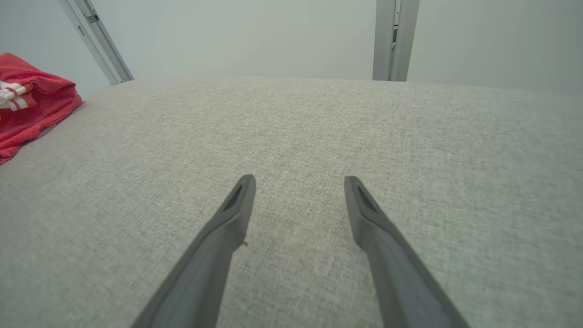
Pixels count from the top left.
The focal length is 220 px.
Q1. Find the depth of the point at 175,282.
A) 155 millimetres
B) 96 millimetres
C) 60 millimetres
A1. C)

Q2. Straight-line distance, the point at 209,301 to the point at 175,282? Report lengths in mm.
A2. 11 millimetres

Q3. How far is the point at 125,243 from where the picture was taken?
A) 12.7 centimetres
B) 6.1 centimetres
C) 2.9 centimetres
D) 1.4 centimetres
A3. A)

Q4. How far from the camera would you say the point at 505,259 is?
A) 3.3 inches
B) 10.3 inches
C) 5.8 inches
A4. A)

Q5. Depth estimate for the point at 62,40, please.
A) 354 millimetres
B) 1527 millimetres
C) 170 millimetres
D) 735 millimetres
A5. D)

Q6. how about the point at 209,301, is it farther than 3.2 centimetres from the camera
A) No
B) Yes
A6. B)

